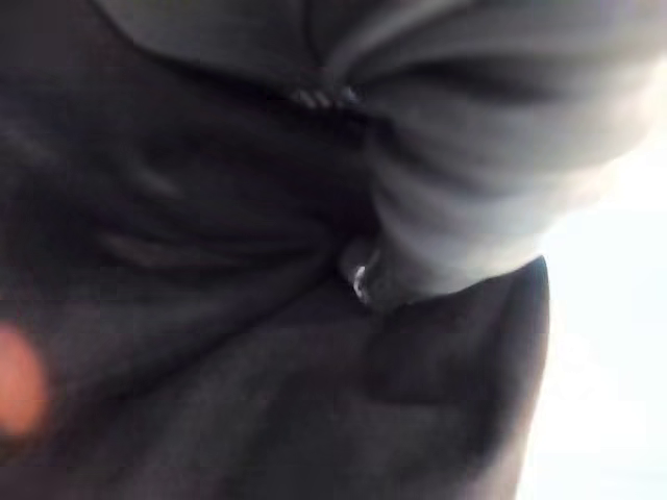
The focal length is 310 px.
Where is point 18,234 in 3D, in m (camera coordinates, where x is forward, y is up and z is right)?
(0.082, 0.007, -0.085)

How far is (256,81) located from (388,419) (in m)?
0.089

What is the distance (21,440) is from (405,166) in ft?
0.332

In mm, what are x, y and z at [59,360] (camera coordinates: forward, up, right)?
(76, -24, -68)

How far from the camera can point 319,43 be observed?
0.142 feet

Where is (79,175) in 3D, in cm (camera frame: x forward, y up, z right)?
(8.8, 2.4, -7.4)

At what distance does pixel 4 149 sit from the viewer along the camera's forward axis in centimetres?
8.1

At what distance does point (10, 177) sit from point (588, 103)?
12.6 cm

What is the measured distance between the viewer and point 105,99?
3.32 inches

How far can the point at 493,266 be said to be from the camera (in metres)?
0.069

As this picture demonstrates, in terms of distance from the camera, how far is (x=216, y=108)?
8.4 centimetres

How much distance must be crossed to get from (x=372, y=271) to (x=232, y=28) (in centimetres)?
6.4

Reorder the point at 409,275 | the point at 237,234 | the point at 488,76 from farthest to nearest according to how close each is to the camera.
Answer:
the point at 237,234
the point at 409,275
the point at 488,76

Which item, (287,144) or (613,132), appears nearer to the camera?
(613,132)

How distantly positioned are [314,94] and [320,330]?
0.202 ft

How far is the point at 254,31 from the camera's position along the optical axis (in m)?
0.070

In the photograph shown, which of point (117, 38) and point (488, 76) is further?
point (117, 38)

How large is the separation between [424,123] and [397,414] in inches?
2.51

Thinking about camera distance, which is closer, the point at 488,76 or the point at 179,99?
the point at 488,76

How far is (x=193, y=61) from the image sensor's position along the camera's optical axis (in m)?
0.078

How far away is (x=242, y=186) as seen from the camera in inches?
3.51

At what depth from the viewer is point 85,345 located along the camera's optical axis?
78 millimetres

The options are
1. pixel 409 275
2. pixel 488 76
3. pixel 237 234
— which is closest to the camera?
pixel 488 76
